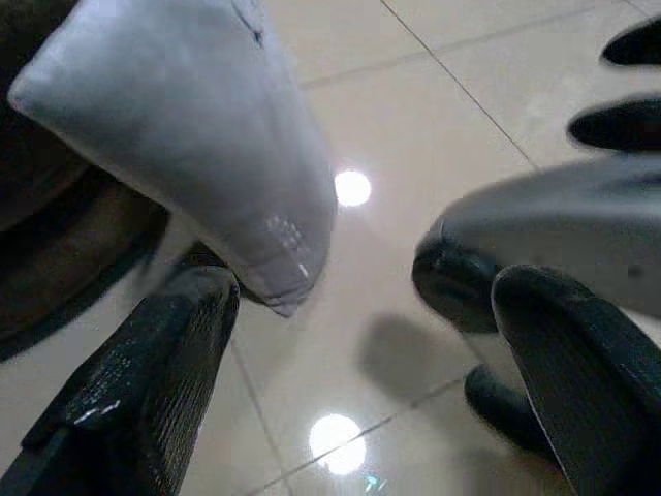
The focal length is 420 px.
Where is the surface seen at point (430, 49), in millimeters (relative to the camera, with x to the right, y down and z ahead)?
(193, -395, 862)

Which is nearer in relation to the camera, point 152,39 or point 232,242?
point 152,39

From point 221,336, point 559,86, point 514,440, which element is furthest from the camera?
point 559,86

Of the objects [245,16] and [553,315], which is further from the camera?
[245,16]

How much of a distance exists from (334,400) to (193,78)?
1.306 feet

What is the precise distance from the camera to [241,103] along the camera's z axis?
0.333 metres

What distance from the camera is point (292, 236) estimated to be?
1.506 ft

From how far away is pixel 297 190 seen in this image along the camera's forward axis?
0.424m

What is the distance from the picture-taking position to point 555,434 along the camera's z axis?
0.080 m

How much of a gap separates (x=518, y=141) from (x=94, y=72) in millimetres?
699

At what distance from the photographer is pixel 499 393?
50.9cm

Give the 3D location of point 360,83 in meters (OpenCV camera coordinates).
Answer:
(0.049, -0.304, 0.803)

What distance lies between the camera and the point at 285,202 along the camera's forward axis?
1.364 ft

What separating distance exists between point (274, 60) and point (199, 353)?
1.109 ft

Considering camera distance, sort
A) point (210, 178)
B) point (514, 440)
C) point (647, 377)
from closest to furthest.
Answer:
point (647, 377) < point (210, 178) < point (514, 440)

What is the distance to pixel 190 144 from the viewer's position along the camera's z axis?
0.307m

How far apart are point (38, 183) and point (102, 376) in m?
0.375

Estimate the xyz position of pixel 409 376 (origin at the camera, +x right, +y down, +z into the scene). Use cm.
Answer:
(9.6, 17.1, 54.4)

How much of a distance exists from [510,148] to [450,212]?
48.5cm

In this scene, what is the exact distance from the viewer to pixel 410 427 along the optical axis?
0.516 meters

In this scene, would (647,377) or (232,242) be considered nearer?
(647,377)

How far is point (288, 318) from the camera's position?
0.569 m

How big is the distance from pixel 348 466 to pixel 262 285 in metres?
0.236
